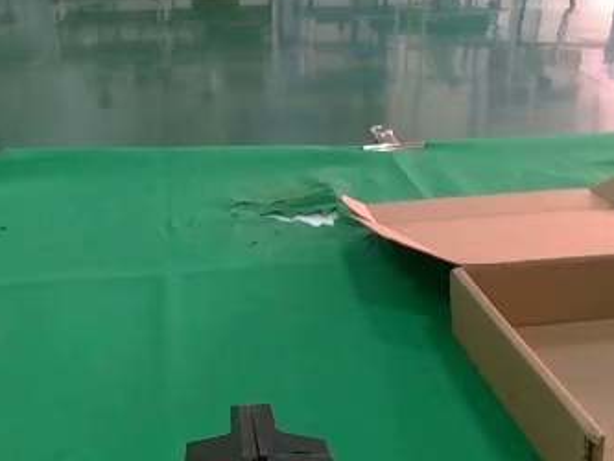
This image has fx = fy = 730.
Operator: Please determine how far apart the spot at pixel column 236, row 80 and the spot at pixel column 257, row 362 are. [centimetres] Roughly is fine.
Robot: 278 centimetres.
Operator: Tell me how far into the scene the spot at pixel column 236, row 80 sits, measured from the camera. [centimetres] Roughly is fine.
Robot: 317 centimetres.
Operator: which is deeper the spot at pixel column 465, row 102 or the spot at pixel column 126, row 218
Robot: The spot at pixel column 465, row 102.
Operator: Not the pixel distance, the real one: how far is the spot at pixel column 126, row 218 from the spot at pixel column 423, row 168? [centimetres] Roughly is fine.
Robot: 34 centimetres.
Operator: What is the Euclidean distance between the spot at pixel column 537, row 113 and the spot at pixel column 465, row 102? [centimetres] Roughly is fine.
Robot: 27 centimetres.
